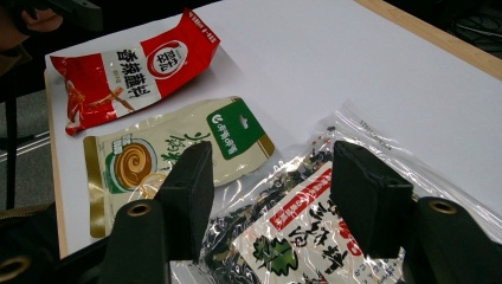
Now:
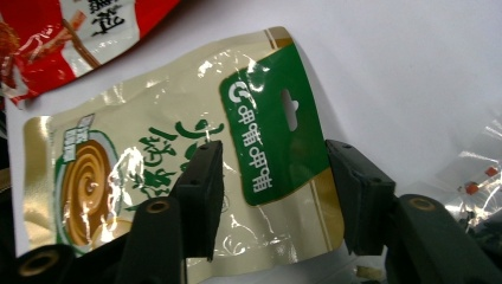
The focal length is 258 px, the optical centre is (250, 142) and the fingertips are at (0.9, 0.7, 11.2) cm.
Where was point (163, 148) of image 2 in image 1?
[178, 144]
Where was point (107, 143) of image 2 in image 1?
[145, 143]
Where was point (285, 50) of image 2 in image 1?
[239, 102]
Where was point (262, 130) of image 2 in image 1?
[230, 132]
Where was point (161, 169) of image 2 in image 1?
[178, 152]
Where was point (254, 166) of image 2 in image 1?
[228, 145]
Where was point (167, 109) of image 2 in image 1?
[178, 128]
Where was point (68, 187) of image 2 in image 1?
[119, 164]
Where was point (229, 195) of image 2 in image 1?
[215, 160]
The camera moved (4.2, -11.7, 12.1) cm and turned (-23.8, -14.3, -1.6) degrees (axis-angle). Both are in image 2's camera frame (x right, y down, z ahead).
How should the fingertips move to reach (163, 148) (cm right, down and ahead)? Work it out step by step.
Same point in image 1: (178, 144)
Lens distortion: small
Without the rotation = (178, 144) rotated by (23.8, 14.3, 1.6) degrees = (243, 31)
Parallax in y = 31 − 148 = -117 px
Pixels from centre = 31 − 142 = -111 px
Depth = (focal length × move down − pixels from centre × move ahead) ÷ parallax = (258 × (-11.7) − (-111) × 12.1) ÷ (-117) = (-3018.6 − (-1343.1)) ÷ (-117) = -1675.5 ÷ (-117) = 14.3 cm
Right of the camera = (x − centre x) × depth ÷ focal length = (163 − 250) × 14.3 ÷ 258 = -4.8 cm
Down from the camera = (y − centre y) × depth ÷ focal length = (148 − 142) × 14.3 ÷ 258 = 0.3 cm
From the fingertips = (right, down, depth) − fingertips = (-4.8, 0.3, 14.3) − (0.9, 0.7, 11.2) = (-5.7, -0.4, 3.1) cm
Between the fingers? no
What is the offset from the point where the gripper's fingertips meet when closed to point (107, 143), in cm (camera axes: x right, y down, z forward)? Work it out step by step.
Same point in image 1: (145, 143)
Lens distortion: small
Without the rotation = (145, 143) rotated by (23.8, 14.3, 1.6) degrees = (211, 31)
Parallax in y = 31 − 143 = -112 px
Pixels from centre = 31 − 142 = -111 px
Depth = (focal length × move down − pixels from centre × move ahead) ÷ parallax = (258 × (-11.7) − (-111) × 12.1) ÷ (-112) = (-3018.6 − (-1343.1)) ÷ (-112) = -1675.5 ÷ (-112) = 15.0 cm
Right of the camera = (x − centre x) × depth ÷ focal length = (107 − 250) × 15.0 ÷ 258 = -8.3 cm
Down from the camera = (y − centre y) × depth ÷ focal length = (143 − 142) × 15.0 ÷ 258 = 0.1 cm
From the fingertips = (right, down, depth) − fingertips = (-8.3, 0.1, 15.0) − (0.9, 0.7, 11.2) = (-9.2, -0.6, 3.8) cm
Between the fingers? no
